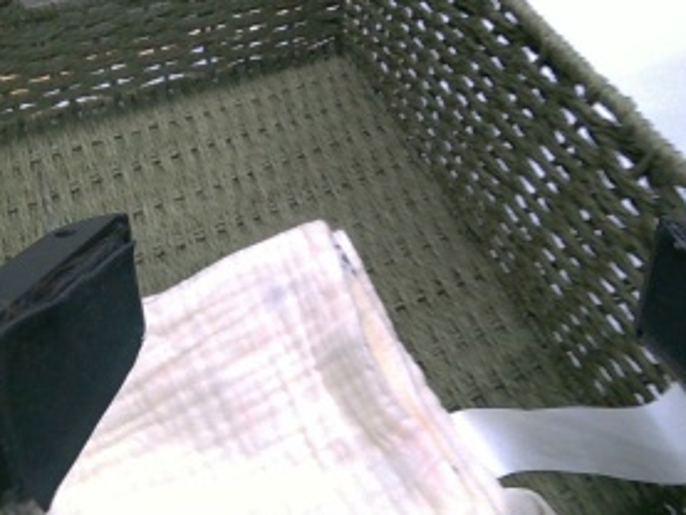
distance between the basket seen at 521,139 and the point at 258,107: 16cm
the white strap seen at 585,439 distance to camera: 19cm
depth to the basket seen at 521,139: 21cm
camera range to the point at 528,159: 21cm
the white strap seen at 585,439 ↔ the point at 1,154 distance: 31cm
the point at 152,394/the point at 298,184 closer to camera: the point at 152,394
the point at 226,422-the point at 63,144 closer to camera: the point at 226,422
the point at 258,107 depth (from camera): 31cm
